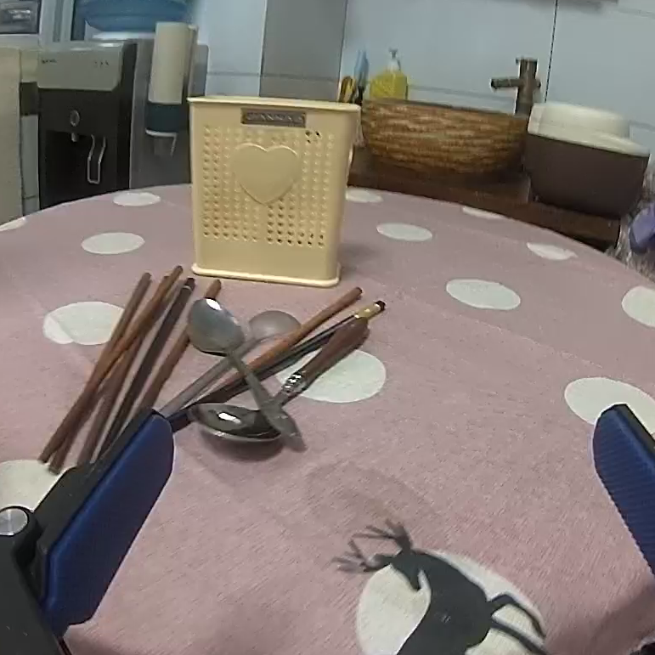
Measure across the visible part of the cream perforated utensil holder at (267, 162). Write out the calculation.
Real size ≈ 13.2 cm
Edge pixels: (192, 185), (344, 195)
Apparent size = sqrt((344 - 192)^2 + (195 - 185)^2) = 152 px
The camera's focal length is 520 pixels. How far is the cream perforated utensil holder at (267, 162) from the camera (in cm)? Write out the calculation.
Depth = focal length * real size / apparent size = 520 * 13.2 / 152 = 45.2 cm
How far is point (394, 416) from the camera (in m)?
0.29
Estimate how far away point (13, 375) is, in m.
0.26
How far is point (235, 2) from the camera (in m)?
1.09
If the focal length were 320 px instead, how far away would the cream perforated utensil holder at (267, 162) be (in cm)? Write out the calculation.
Depth = focal length * real size / apparent size = 320 * 13.2 / 152 = 27.8 cm
